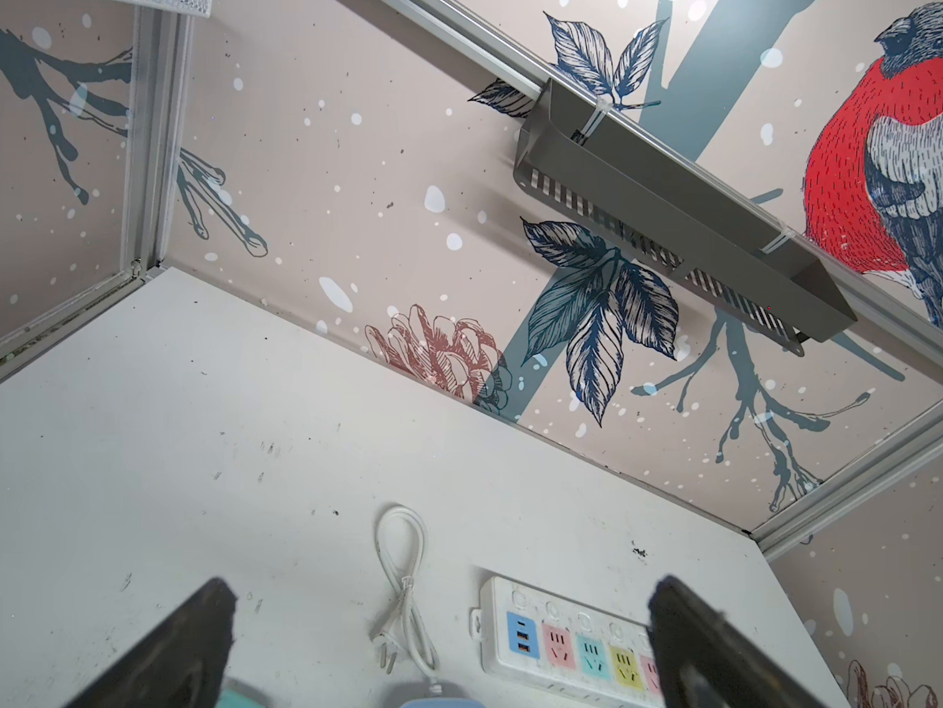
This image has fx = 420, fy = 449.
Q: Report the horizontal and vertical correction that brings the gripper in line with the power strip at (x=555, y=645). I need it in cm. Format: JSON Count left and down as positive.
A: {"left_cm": -12.0, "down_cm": 33.9}
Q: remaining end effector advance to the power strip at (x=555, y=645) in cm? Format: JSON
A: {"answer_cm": 19.0}
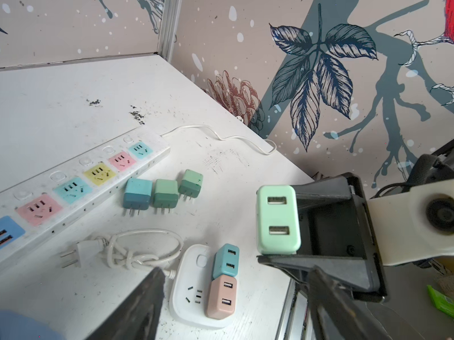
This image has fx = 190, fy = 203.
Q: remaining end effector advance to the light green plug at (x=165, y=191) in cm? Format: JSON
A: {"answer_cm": 23.5}
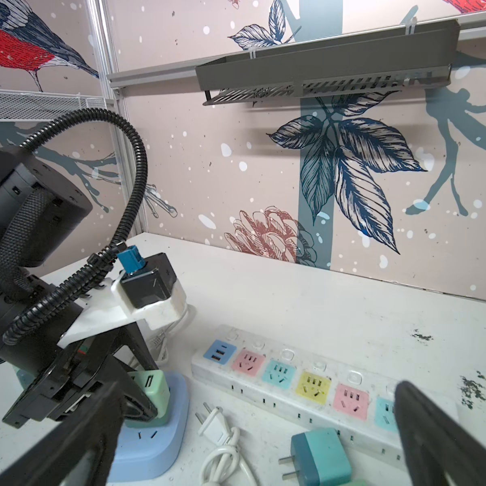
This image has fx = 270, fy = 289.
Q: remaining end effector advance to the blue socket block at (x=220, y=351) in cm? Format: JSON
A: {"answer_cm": 20.1}
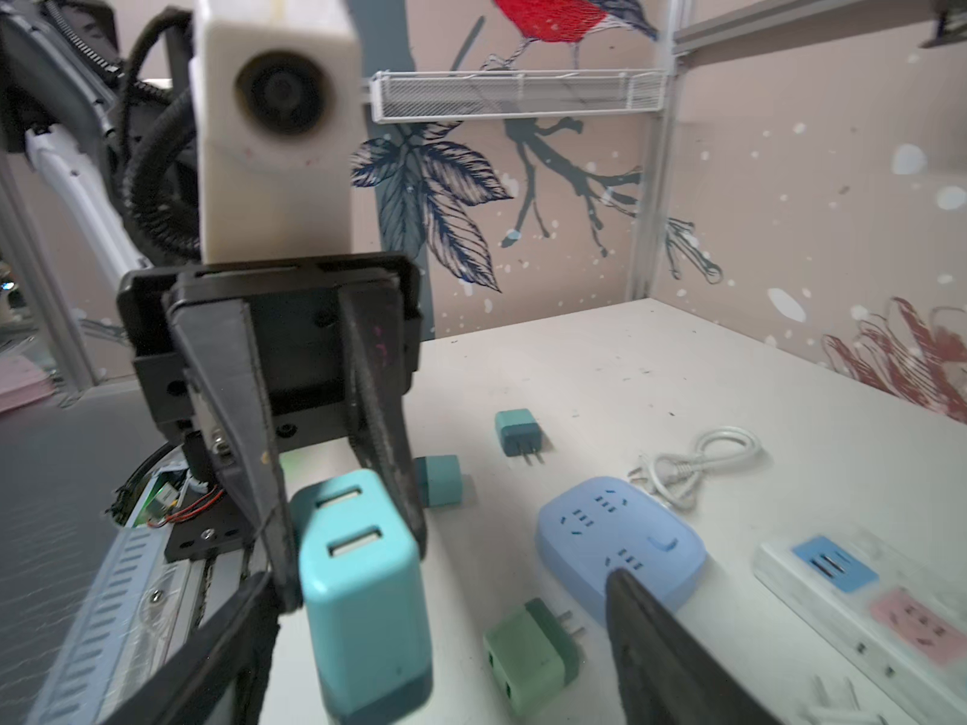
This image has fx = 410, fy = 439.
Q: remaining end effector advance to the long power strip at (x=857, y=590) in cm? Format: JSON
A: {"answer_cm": 10.0}
